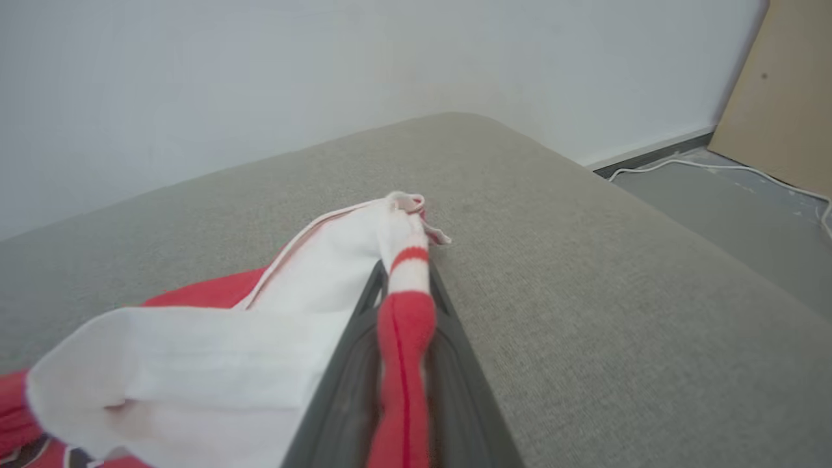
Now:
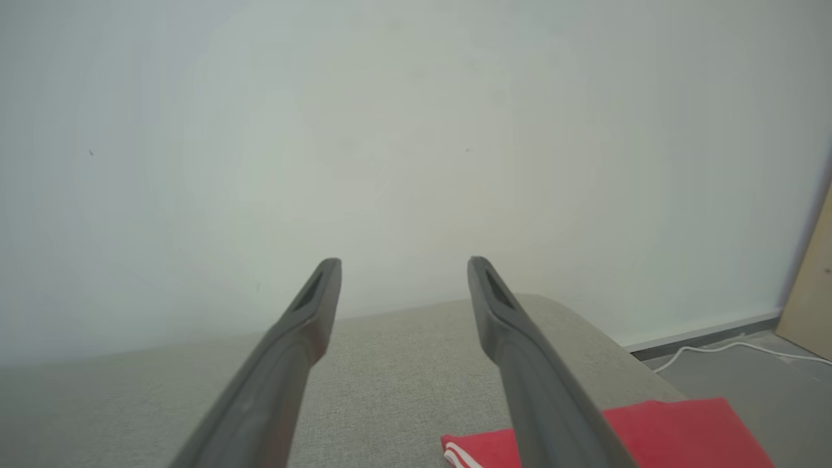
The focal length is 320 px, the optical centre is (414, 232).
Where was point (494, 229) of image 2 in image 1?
[400, 34]
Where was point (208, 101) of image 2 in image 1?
out of view
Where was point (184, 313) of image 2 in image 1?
[60, 188]
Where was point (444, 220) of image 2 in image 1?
[336, 26]
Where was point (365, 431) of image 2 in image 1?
[218, 230]
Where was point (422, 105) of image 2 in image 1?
out of view
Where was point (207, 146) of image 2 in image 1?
out of view
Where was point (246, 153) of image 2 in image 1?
out of view
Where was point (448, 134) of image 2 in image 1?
out of view
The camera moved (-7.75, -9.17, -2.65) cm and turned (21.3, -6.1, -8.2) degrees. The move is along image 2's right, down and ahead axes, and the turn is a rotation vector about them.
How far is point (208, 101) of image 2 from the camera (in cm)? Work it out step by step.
In image 1: out of view, so can't triangulate
Estimated depth: about 42.5 cm
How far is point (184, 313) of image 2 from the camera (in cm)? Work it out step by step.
In image 1: (60, 188)
Lens distortion: too large to triangulate
Estimated depth: about 50.8 cm
